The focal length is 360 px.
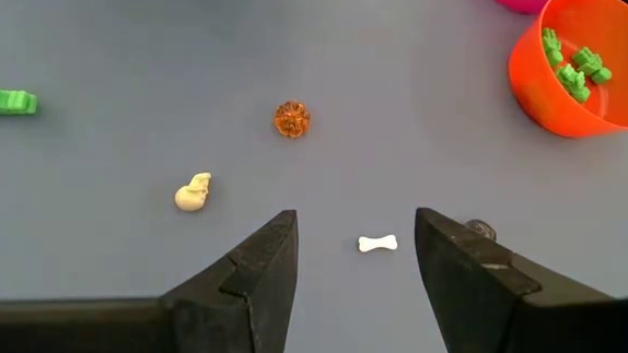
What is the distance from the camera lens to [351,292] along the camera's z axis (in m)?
0.215

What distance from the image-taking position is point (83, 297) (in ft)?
0.609

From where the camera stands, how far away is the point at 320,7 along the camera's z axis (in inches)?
10.35

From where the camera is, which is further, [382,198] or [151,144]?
[382,198]

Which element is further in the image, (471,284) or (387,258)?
(387,258)

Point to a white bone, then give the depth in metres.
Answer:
[378, 243], 0.222 metres

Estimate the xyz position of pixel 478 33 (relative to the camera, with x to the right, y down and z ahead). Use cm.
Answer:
(13.7, -12.0, 29.0)

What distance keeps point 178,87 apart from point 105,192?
7.6 centimetres

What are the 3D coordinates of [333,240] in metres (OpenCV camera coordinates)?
(0.012, 0.040, 0.220)

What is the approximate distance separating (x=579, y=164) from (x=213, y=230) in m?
0.281

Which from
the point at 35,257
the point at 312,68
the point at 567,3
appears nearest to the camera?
the point at 35,257

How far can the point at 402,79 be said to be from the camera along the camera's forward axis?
262mm

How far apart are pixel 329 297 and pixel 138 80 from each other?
6.97 inches

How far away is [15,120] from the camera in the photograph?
20.0 centimetres

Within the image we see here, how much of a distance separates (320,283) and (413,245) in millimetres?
66

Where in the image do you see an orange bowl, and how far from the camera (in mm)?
(602, 57), 296 mm

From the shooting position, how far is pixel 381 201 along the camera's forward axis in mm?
234

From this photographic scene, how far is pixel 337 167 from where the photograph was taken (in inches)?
9.18

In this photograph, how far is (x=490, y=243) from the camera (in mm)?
79

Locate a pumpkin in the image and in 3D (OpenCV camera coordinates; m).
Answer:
(291, 118), at (-0.014, -0.037, 0.228)
